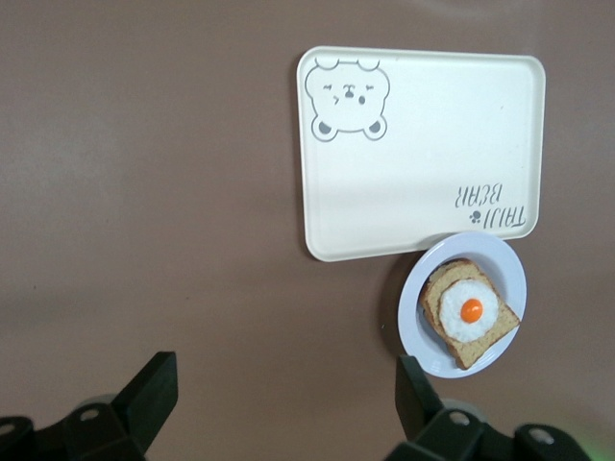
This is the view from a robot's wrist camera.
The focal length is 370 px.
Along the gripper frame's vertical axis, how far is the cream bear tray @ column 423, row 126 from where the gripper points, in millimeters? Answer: up 180 mm
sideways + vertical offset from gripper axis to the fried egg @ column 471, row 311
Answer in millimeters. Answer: right 236 mm, then down 78 mm
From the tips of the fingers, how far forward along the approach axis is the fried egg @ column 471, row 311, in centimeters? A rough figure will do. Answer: 35 cm
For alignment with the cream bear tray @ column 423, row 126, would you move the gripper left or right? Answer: right
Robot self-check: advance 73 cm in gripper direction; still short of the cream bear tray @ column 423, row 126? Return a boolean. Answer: false
